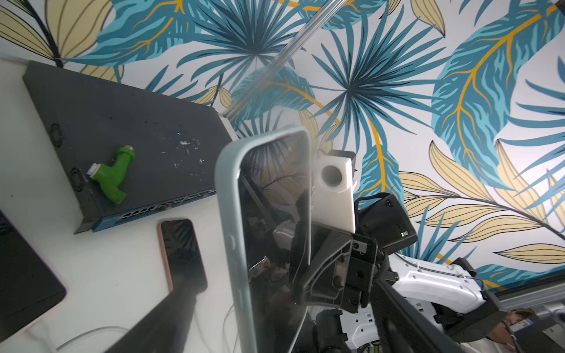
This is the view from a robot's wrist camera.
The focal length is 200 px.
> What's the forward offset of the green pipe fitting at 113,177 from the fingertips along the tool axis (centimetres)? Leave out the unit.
21.9
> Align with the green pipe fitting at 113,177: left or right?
left
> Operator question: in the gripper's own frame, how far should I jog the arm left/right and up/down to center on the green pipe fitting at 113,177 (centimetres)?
left: 27.0, then down: 5.7
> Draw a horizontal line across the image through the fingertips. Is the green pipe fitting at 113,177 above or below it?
above
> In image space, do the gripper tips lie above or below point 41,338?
above
